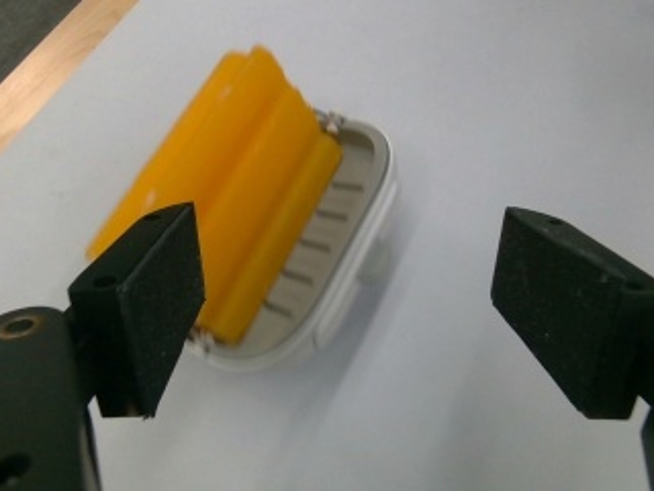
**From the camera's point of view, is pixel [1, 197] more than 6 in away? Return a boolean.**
true

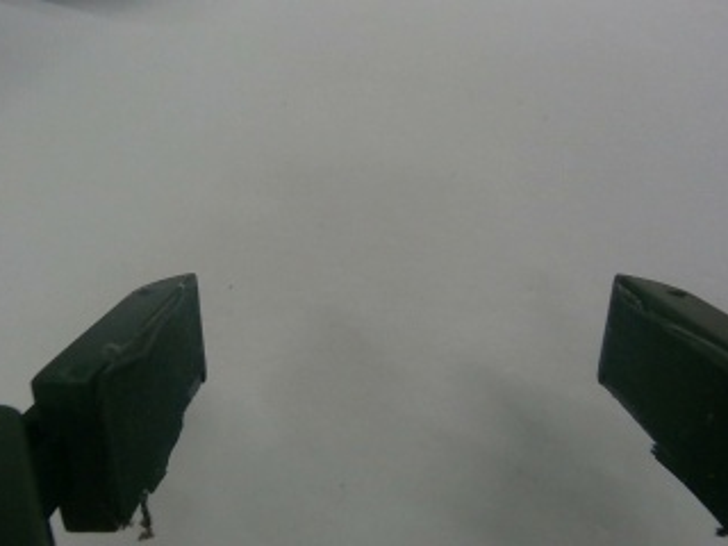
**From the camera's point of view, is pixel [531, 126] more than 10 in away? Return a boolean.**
false

